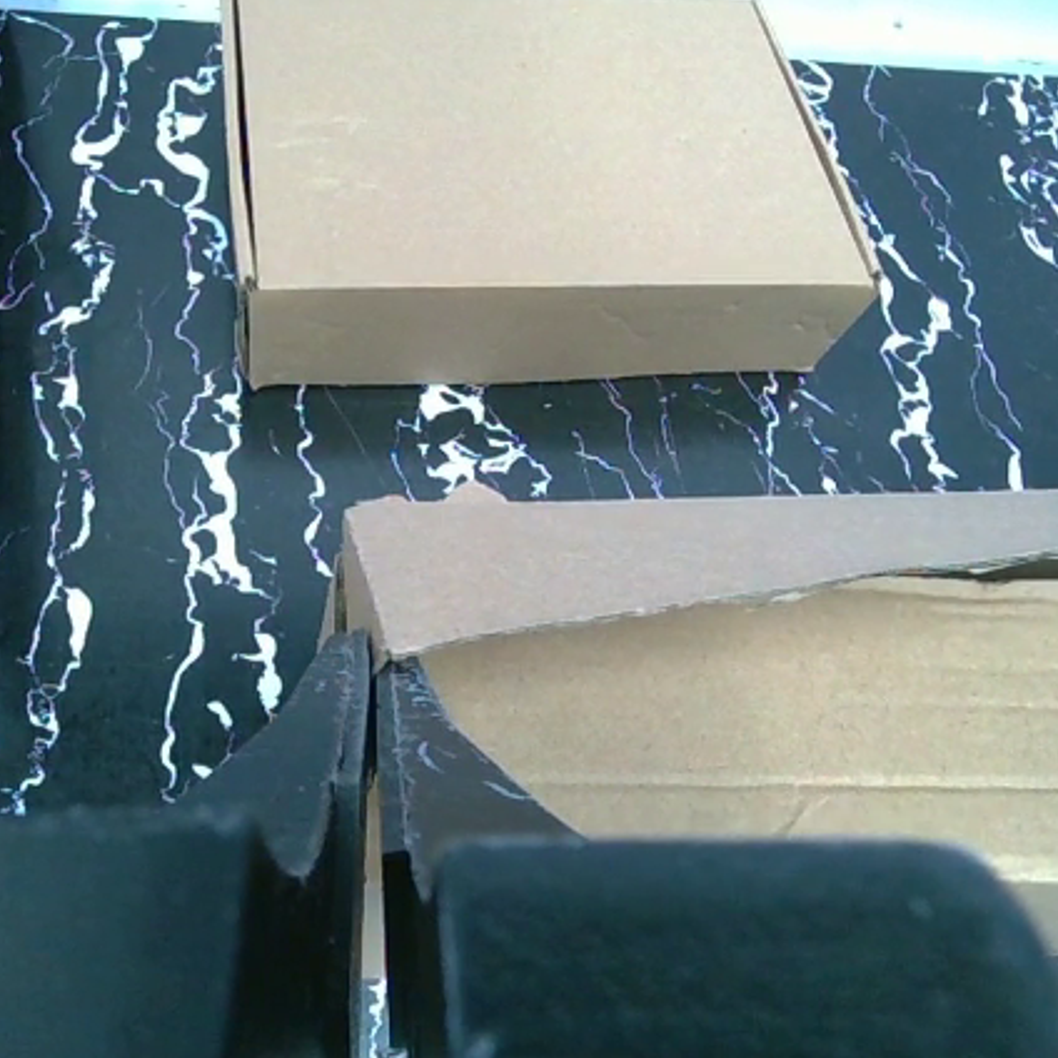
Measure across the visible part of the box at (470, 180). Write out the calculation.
Real span ≈ 26.1 cm
Edges: (232, 183), (838, 176)
Span in pixels = √((838 − 232)² + (183 − 176)²) = 606 px
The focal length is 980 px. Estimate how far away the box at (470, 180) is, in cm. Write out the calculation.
Distance from the camera = focal length × real span ÷ span in pixels = 980 × 26.1 ÷ 606 = 42.2 cm
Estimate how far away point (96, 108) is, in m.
0.472
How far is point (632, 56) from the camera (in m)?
0.440
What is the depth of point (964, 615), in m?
0.190
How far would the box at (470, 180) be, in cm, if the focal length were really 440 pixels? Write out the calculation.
Distance from the camera = focal length × real span ÷ span in pixels = 440 × 26.1 ÷ 606 = 19.0 cm
